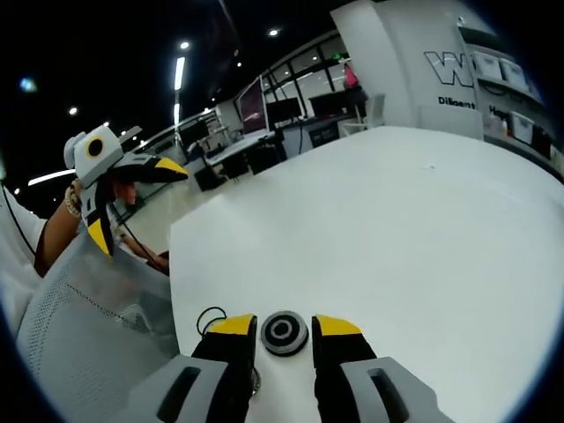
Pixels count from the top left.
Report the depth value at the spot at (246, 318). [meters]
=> 0.099
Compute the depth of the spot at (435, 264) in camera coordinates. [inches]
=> 5.9
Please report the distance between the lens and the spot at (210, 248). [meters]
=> 0.316
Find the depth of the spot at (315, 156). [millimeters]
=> 567
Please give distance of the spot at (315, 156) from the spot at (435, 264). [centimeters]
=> 49.5
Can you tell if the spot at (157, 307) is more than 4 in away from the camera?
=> yes
